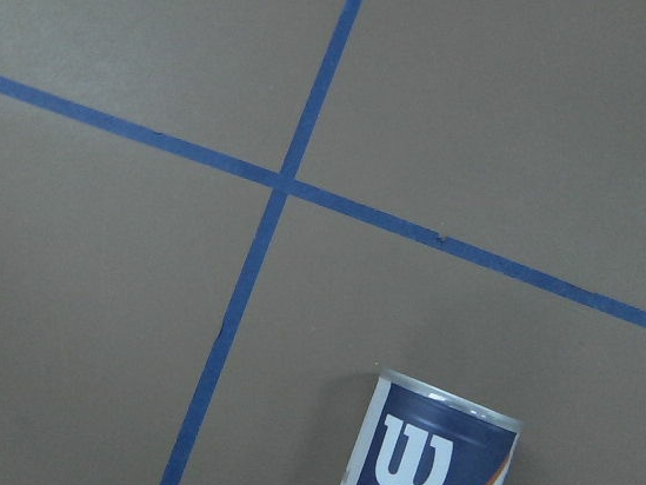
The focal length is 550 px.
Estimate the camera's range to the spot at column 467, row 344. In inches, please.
Somewhere near 13.0 in.
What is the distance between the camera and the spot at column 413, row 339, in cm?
That's 32.9 cm.
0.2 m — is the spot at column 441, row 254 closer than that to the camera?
No.
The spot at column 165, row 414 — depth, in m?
It's about 0.310 m away.
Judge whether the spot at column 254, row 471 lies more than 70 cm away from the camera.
No.
